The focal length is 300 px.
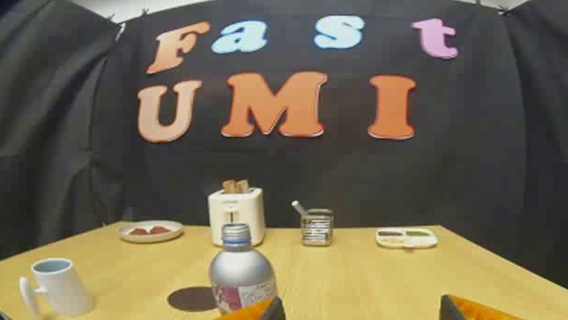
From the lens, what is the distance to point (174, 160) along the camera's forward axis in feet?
3.558

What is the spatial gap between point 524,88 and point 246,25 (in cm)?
105.7

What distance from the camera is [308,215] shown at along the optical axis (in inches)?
30.05

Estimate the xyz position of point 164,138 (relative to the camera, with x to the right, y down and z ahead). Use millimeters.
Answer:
(-470, -103, 1097)

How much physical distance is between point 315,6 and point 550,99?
0.916 meters

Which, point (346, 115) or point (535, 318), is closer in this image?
point (535, 318)

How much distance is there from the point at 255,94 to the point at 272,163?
0.285 m

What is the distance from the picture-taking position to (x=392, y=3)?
929mm

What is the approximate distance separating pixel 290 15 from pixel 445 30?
574mm

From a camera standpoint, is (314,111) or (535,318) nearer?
(535,318)

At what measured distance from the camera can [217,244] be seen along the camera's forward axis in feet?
2.593

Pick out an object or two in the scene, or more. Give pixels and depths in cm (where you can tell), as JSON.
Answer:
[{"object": "wire holder", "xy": [315, 227]}, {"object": "white toaster", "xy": [237, 214], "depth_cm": 74.8}, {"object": "bottle", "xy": [241, 273], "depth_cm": 26.6}, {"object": "cup", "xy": [59, 287]}, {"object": "coaster", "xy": [192, 300], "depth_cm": 43.4}, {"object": "small plate", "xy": [150, 230], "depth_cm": 89.3}]

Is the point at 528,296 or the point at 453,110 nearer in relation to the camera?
the point at 528,296

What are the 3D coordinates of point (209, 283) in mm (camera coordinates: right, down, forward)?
(-158, 265, 525)

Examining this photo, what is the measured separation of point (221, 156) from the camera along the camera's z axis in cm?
104.3

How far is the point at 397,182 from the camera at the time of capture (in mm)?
905

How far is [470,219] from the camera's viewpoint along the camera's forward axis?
831 millimetres

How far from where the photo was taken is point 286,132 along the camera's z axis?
0.993 meters
